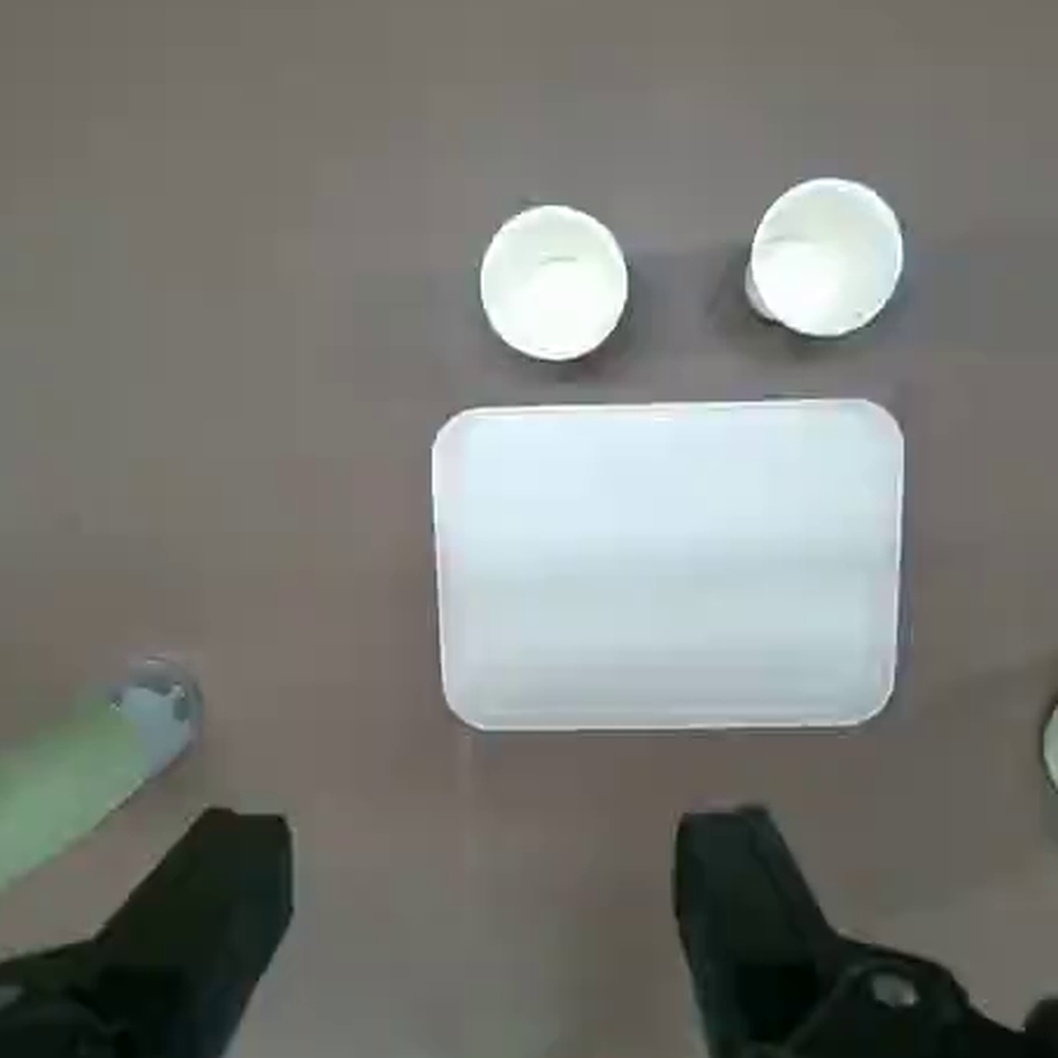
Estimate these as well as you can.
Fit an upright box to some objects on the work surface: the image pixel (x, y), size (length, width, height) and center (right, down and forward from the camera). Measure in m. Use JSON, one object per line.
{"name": "white cup", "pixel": [825, 258], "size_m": [0.078, 0.072, 0.100], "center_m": [0.162, -0.152, 0.522]}

